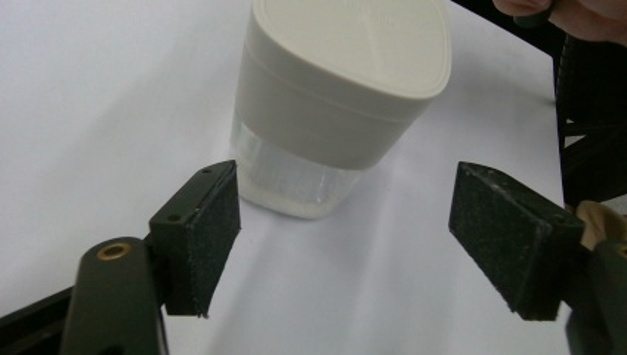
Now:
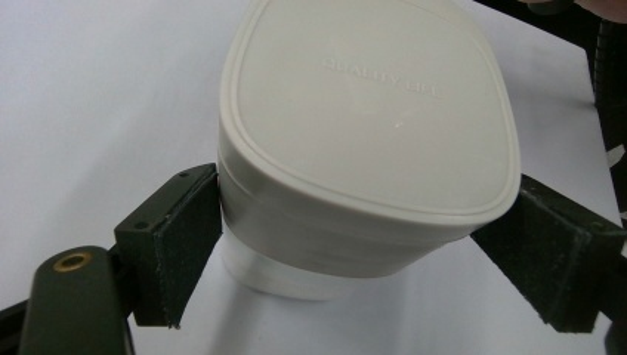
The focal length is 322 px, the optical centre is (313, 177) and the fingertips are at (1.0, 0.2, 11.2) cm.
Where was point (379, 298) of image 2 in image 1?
[359, 219]
